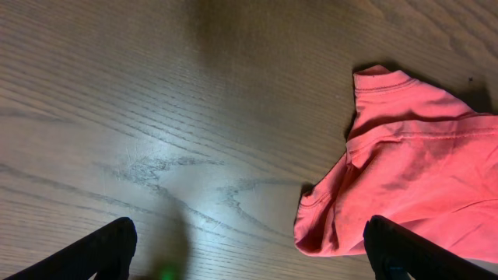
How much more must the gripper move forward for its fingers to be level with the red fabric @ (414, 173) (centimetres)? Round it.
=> 13 centimetres
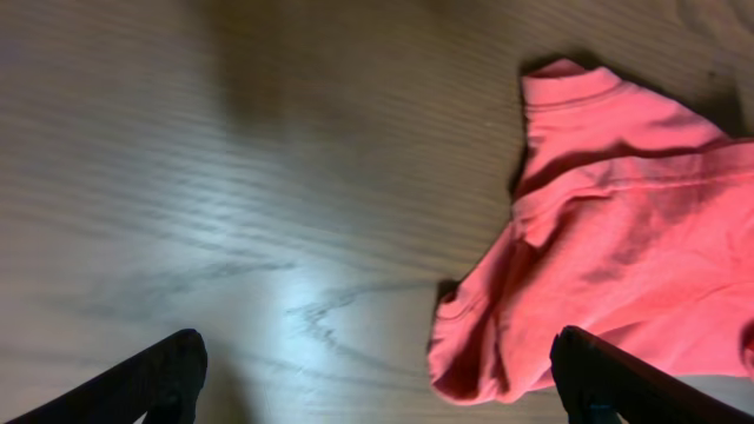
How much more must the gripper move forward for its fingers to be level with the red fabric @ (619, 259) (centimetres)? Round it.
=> 11 centimetres
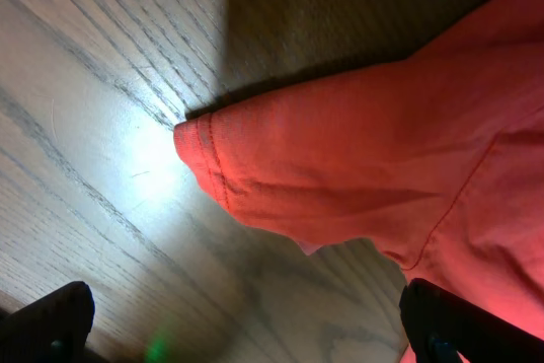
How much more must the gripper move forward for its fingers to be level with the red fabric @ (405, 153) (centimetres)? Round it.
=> 8 centimetres
